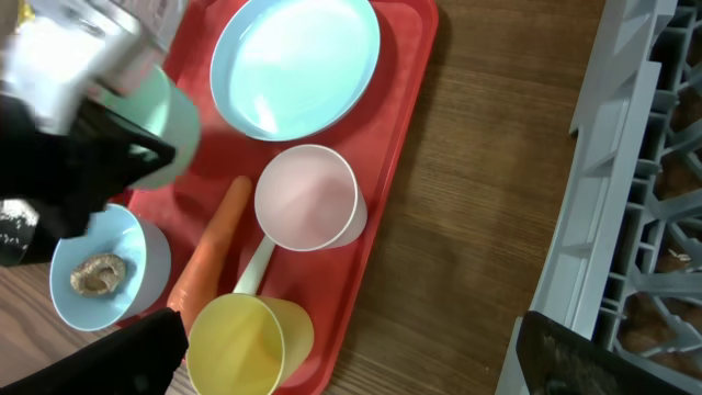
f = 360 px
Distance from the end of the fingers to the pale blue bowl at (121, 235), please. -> 38 centimetres
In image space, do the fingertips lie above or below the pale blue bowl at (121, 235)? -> below
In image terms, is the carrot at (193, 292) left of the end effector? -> yes
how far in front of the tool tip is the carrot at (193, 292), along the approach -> 18 centimetres
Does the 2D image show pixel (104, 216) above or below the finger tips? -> above
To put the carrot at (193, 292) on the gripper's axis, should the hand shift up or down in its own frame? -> down
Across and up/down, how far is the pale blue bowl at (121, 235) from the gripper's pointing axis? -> left by 25 centimetres, down by 13 centimetres
